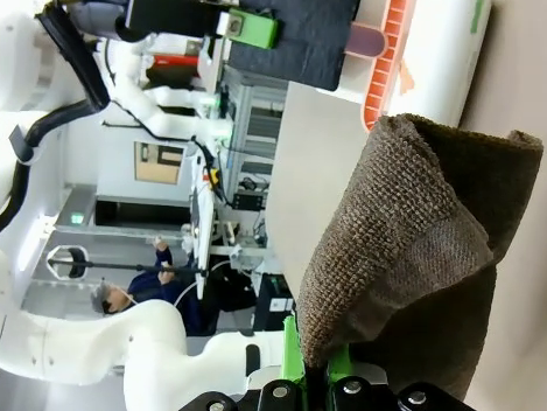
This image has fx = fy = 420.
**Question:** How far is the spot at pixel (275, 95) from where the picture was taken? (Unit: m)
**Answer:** Roughly 2.21m.

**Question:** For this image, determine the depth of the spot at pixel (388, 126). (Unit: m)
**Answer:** 0.11m, roughly.

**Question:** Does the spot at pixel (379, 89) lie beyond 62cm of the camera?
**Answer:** no

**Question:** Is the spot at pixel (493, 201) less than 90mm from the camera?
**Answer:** no

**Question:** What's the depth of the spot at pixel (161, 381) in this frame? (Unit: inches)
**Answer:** Somewhere near 23in.

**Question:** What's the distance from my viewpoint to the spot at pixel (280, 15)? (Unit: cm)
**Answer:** Around 30cm.

